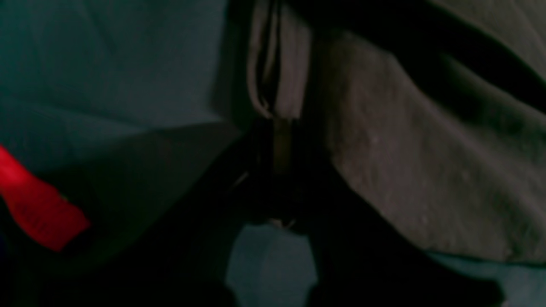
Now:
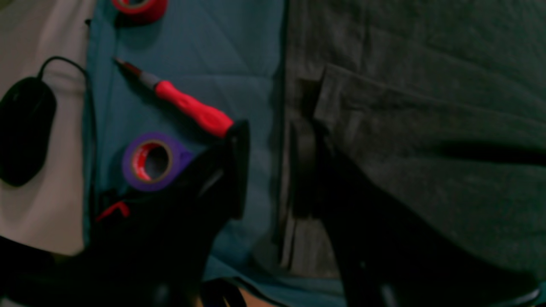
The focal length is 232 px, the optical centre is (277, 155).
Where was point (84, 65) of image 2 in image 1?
out of view
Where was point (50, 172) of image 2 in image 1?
out of view
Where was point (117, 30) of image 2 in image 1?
out of view
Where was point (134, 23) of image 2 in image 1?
out of view
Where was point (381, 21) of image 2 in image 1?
[360, 76]
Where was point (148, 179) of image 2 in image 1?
out of view
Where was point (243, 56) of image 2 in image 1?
[110, 78]
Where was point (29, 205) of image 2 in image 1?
out of view
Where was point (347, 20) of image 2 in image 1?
[310, 58]
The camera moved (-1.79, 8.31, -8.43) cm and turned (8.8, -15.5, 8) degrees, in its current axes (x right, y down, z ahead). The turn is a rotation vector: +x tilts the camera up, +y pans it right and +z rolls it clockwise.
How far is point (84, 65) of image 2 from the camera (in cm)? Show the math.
In image 1: out of view, so can't triangulate
Depth ~ 23.3 cm
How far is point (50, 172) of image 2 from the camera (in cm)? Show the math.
In image 1: out of view, so can't triangulate
Depth ~ 22.5 cm
